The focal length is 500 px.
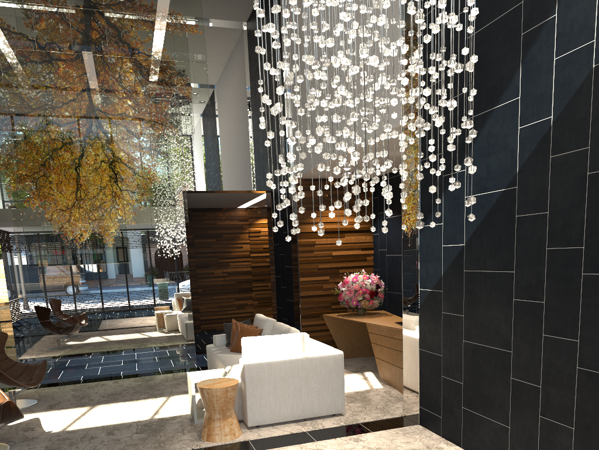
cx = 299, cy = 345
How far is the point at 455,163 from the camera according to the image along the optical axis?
394cm

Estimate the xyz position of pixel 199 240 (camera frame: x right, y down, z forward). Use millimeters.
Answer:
(-2284, -2406, 11483)

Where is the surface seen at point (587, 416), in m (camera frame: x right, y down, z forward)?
(1.71, 0.42, 3.00)

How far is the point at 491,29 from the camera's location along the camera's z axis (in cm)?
344

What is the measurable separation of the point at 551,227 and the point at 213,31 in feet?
24.1

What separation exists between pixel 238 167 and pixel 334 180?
6.19 ft

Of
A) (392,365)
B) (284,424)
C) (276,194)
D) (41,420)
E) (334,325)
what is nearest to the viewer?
(284,424)

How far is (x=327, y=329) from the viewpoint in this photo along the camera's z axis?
819cm

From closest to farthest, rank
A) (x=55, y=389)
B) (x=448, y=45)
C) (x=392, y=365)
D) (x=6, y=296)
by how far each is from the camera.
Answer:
(x=448, y=45) < (x=392, y=365) < (x=55, y=389) < (x=6, y=296)

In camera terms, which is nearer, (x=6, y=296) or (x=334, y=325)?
(x=334, y=325)

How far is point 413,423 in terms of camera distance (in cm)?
490

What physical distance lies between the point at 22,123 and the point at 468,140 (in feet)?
21.2

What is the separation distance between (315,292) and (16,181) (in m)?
4.48

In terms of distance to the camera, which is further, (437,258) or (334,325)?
(334,325)

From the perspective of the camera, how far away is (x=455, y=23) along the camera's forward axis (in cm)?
307

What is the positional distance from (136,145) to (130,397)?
3.68 meters

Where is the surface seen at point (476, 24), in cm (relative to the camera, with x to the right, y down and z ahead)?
(125, -227, 357)

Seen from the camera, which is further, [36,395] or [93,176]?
[93,176]

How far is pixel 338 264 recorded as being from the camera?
8.06 meters

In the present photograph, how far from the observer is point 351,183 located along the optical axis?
3.43 m

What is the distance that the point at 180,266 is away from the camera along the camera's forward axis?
863 centimetres

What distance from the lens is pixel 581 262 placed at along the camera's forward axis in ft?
9.62

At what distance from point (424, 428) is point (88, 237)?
5448 millimetres
